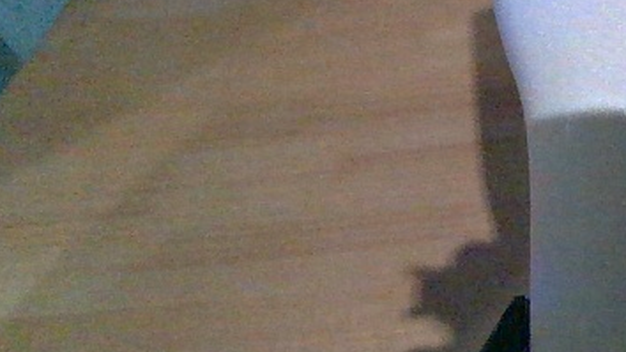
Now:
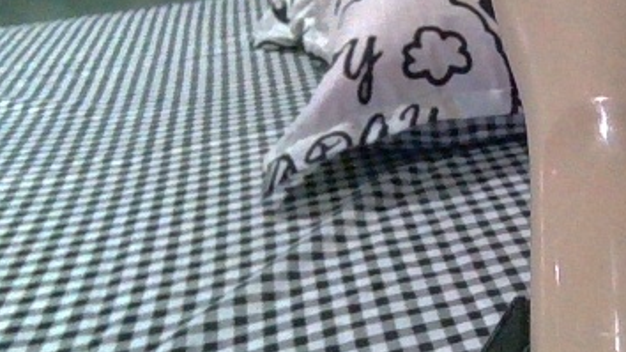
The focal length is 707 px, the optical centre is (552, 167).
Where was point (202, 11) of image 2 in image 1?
out of view
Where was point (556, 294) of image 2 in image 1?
moved
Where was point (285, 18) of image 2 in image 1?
out of view
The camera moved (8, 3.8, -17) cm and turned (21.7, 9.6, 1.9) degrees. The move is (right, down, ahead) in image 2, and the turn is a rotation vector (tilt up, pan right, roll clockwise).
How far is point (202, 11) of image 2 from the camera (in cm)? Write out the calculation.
In image 1: out of view, so can't triangulate
Estimated depth ≈ 132.4 cm
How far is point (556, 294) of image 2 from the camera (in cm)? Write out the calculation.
In image 1: it moved, so can't triangulate
Estimated depth ≈ 8.4 cm
